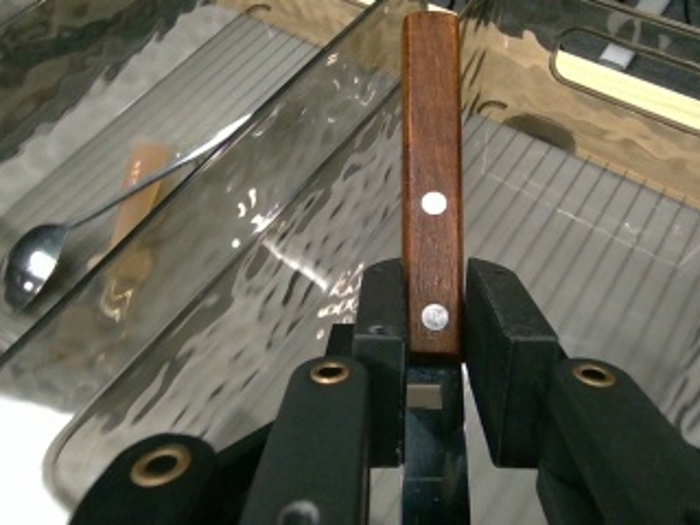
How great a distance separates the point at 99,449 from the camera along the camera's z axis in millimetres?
144

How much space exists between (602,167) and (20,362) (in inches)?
10.44

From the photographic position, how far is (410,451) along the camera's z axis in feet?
0.266

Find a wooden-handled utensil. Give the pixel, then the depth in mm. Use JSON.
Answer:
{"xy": [432, 173], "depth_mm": 97}

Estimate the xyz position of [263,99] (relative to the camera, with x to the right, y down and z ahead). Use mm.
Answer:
(-53, -101, 298)

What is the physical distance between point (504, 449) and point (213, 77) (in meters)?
0.304

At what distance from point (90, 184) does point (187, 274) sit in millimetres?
127

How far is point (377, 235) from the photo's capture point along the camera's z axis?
9.48 inches

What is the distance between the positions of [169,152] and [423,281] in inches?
8.92

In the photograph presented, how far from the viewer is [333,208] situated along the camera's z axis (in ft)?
0.650

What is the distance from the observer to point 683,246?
215 mm

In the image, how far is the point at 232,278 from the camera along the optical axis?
0.165m

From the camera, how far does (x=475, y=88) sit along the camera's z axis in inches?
10.15

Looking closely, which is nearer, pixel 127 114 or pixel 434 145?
pixel 434 145

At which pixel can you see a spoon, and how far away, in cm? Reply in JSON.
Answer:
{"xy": [31, 263], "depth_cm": 25.2}

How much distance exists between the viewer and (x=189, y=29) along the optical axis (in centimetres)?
32.6

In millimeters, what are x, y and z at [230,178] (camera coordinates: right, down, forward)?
(-47, -34, 194)

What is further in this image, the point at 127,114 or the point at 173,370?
the point at 127,114
